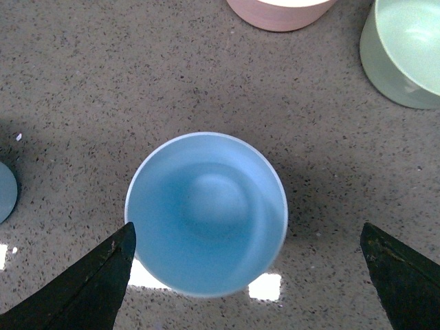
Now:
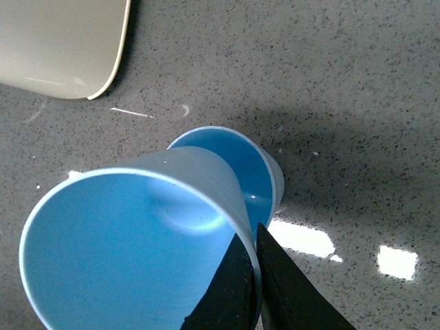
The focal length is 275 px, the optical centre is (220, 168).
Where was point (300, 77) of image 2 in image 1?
[39, 88]
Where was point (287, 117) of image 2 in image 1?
[24, 125]
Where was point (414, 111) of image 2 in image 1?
[133, 120]
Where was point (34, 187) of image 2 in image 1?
out of view
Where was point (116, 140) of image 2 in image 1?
out of view
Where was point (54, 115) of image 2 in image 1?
out of view
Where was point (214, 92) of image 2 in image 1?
out of view
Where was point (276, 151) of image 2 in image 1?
[10, 160]
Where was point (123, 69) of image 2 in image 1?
out of view
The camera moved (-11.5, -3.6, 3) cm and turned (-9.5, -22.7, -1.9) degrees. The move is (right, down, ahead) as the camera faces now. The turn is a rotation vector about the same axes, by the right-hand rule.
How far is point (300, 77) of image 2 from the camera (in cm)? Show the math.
Same point in image 1: (39, 88)
Lens distortion: small
Corrected for the turn = (39, 88) rotated by (9.5, 22.7, 1.9) degrees = (166, 48)
Parallax in x = 166 - 300 = -134 px
Pixels from centre = 166 - 220 = -54 px
Depth = (focal length · move right - pixels from centre · move ahead) / parallax = (275 · (-11.5) - (-54) · 3) / (-134) = (-3162.5 - (-162)) / (-134) = -3000.5 / (-134) = 22.4 cm
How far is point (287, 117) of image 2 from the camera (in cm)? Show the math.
Same point in image 1: (24, 125)
Lens distortion: small
Corrected for the turn = (24, 125) rotated by (9.5, 22.7, 1.9) degrees = (156, 84)
Parallax in x = 156 - 287 = -131 px
Pixels from centre = 156 - 220 = -64 px
Depth = (focal length · move right - pixels from centre · move ahead) / parallax = (275 · (-11.5) - (-64) · 3) / (-131) = (-3162.5 - (-192)) / (-131) = -2970.5 / (-131) = 22.7 cm
